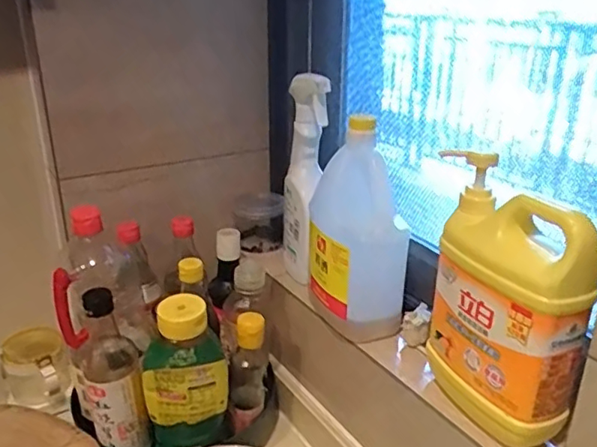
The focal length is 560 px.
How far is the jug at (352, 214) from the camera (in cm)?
65.0
